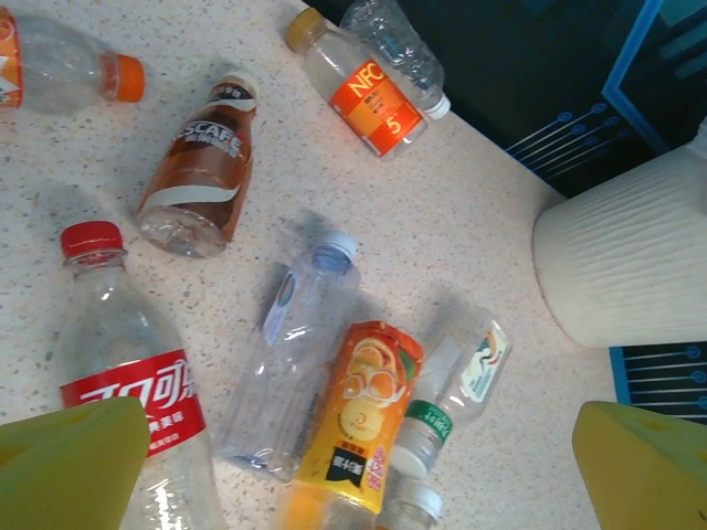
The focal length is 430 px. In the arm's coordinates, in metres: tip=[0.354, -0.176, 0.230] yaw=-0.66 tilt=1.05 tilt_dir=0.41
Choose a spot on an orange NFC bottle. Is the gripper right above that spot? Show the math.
Orange NFC bottle: pixel (359, 93)
Spot straight below the gripper: (154, 431)
Offset right in the image ≈ 0.131 m
Offset up in the image ≈ 0.296 m
Image right, in the arm's axes = (cos(yaw), sin(yaw)) = (cos(-0.66), sin(-0.66)) = (0.790, -0.613)
Image up, in the arm's axes = (-sin(yaw), cos(yaw)) = (0.613, 0.790)
Move = offset right · image right + offset up · image up = 0.131 · (0.790, -0.613) + 0.296 · (0.613, 0.790) = (0.285, 0.154) m
New position = tip + move = (0.354, -0.176) + (0.285, 0.154) = (0.639, -0.022) m
Distance to move = √(0.285² + 0.154²) = 0.324 m
Lined up (within 0.02 m)? 0.324 ≥ 0.02, so no
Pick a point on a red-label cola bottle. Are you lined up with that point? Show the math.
Red-label cola bottle: pixel (134, 387)
Spot straight below the gripper: (154, 431)
Offset right in the image ≈ -0.013 m
Offset up in the image ≈ 0.019 m
Image right, in the arm's axes = (cos(yaw), sin(yaw)) = (cos(-0.66), sin(-0.66)) = (0.790, -0.613)
Image up, in the arm's axes = (-sin(yaw), cos(yaw)) = (0.613, 0.790)
Move = offset right · image right + offset up · image up = -0.013 · (0.790, -0.613) + 0.019 · (0.613, 0.790) = (0.001, 0.023) m
New position = tip + move = (0.354, -0.176) + (0.001, 0.023) = (0.355, -0.153) m
Distance to move = √(0.001² + 0.023²) = 0.023 m
Lined up (within 0.02 m)? 0.023 ≥ 0.02, so no
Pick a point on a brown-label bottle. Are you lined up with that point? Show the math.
Brown-label bottle: pixel (204, 166)
Spot straight below the gripper: (154, 431)
Offset right in the image ≈ 0.003 m
Offset up in the image ≈ 0.151 m
Image right, in the arm's axes = (cos(yaw), sin(yaw)) = (cos(-0.66), sin(-0.66)) = (0.790, -0.613)
Image up, in the arm's axes = (-sin(yaw), cos(yaw)) = (0.613, 0.790)
Move = offset right · image right + offset up · image up = 0.003 · (0.790, -0.613) + 0.151 · (0.613, 0.790) = (0.095, 0.117) m
New position = tip + move = (0.354, -0.176) + (0.095, 0.117) = (0.449, -0.059) m
Distance to move = √(0.095² + 0.117²) = 0.151 m
Lined up (within 0.02 m)? 0.151 ≥ 0.02, so no
